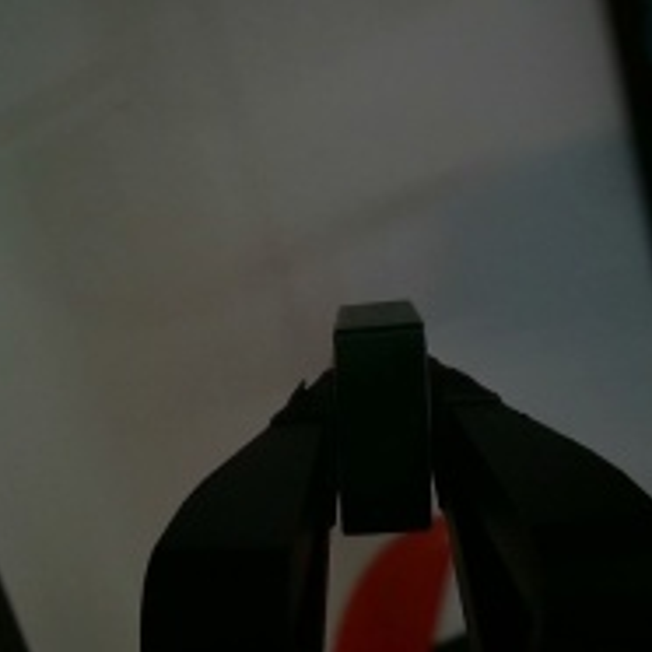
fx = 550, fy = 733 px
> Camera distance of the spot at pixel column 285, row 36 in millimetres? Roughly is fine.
The depth is 189 mm.
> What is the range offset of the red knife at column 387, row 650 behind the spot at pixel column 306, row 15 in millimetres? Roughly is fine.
30 mm more distance.
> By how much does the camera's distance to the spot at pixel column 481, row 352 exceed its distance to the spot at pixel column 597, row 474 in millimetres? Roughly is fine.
by 118 mm
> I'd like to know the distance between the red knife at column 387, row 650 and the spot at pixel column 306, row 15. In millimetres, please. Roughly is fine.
Close to 182 mm.
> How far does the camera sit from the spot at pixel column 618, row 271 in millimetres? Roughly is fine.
Somewhere near 195 mm.
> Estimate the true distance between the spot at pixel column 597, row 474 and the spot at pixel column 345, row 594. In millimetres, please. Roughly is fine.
152 mm
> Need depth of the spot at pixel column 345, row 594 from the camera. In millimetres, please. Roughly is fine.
Maybe 217 mm.
